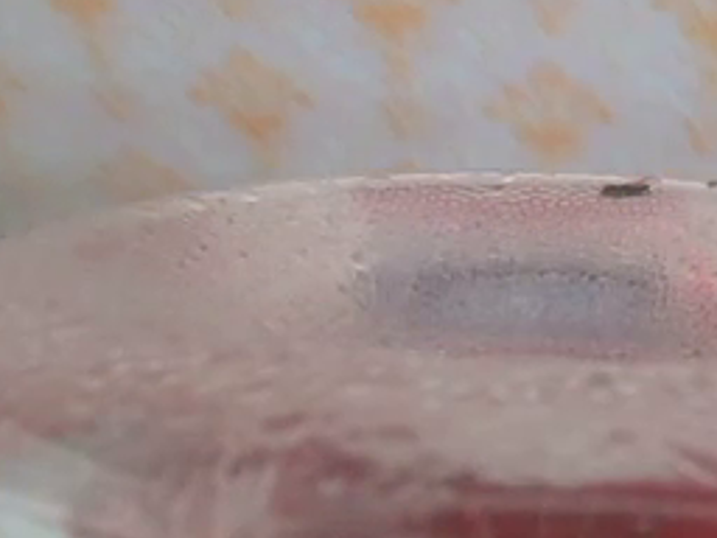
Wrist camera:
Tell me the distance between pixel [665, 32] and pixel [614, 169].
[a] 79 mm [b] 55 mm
a
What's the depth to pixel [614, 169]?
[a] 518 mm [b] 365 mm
a
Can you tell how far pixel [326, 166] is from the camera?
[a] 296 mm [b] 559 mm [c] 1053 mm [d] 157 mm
b
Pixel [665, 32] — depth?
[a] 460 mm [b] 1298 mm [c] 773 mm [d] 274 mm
a
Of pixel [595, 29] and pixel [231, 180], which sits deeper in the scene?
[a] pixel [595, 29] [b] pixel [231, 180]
b
